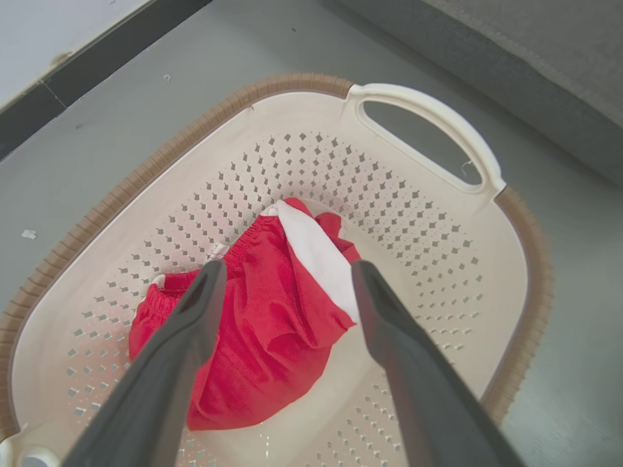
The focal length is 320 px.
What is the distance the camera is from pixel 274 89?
19.7 centimetres

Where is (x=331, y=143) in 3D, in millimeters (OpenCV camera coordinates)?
(15, -66, 228)

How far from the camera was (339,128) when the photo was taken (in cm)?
21.5

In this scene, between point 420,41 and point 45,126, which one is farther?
point 45,126

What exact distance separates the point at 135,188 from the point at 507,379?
9.26 inches

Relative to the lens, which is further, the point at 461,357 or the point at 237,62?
the point at 237,62

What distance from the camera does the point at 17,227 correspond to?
0.321 metres

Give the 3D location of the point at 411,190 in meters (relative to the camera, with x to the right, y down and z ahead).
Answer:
(0.066, -0.029, 0.211)

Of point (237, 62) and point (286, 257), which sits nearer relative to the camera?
point (286, 257)

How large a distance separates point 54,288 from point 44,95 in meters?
0.285

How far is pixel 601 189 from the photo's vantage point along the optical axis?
0.375m

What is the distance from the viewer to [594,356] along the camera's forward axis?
0.323 metres

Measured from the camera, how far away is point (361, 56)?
16.40 inches

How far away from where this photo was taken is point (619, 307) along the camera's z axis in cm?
34.4

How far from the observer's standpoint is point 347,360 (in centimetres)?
29.2

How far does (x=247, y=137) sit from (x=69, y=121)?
11.61 inches

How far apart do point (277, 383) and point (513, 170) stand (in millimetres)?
360

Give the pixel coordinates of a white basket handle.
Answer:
(433,130)
